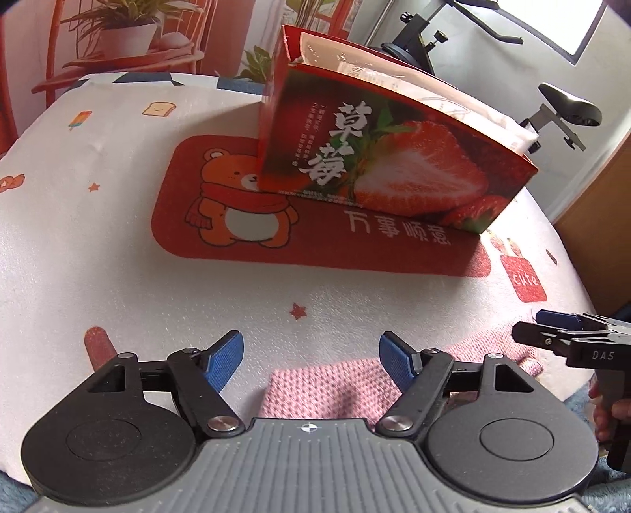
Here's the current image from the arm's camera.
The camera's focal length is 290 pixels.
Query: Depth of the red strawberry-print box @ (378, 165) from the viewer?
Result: approximately 0.26 m
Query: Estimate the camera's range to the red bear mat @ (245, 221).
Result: approximately 0.25 m
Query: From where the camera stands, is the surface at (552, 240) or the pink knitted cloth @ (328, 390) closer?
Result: the pink knitted cloth @ (328, 390)
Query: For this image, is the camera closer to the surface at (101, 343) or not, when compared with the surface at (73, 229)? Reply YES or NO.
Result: YES
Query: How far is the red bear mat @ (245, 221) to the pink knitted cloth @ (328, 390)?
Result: approximately 0.15 m
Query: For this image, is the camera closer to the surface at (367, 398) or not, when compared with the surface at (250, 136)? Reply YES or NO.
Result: YES
